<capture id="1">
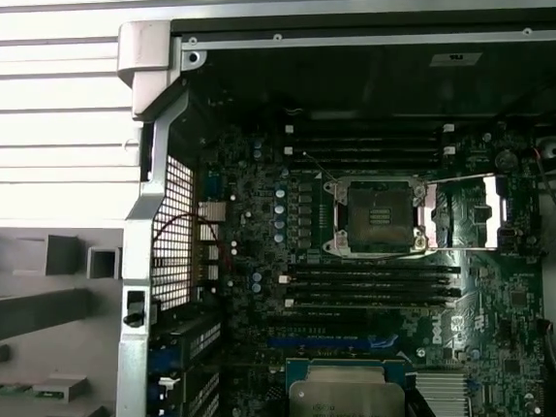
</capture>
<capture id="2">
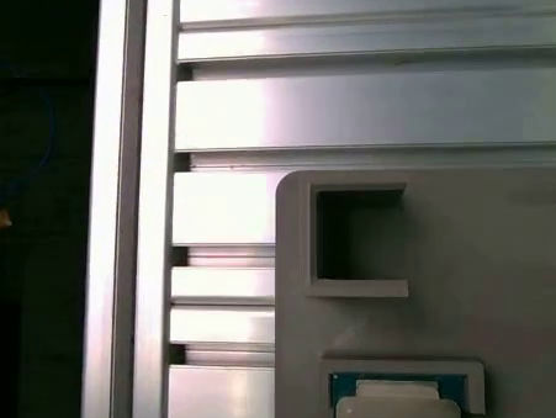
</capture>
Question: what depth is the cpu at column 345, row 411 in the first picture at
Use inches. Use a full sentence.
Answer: Relative to the camera, the cpu at column 345, row 411 in the first picture sits at a depth of 5.4 inches.

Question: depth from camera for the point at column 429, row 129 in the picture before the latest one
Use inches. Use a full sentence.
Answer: From the lens, the point at column 429, row 129 in the picture before the latest one is about 13.6 inches away.

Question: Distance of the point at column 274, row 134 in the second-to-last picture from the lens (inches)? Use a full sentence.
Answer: The point at column 274, row 134 in the second-to-last picture lies at roughly 14.2 inches from the camera.

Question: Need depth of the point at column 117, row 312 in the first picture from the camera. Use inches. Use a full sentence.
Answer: From the lens, the point at column 117, row 312 in the first picture is about 14.6 inches away.

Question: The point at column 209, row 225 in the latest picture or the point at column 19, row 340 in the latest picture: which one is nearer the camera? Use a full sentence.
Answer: Of the point at column 209, row 225 in the latest picture and the point at column 19, row 340 in the latest picture, the shallower in depth is the point at column 209, row 225 in the latest picture.

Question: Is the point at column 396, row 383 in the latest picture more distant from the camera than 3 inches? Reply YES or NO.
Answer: YES.

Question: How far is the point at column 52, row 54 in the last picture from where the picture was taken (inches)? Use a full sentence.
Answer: Seen from the camera, the point at column 52, row 54 in the last picture lies at a depth of 46.3 inches.

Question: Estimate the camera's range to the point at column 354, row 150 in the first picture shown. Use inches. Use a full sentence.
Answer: Along the camera's viewing axis, the point at column 354, row 150 in the first picture shown is 13.9 inches out.

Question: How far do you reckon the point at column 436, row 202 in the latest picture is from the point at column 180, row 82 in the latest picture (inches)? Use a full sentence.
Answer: The distance from the point at column 436, row 202 in the latest picture to the point at column 180, row 82 in the latest picture is 4.5 inches.

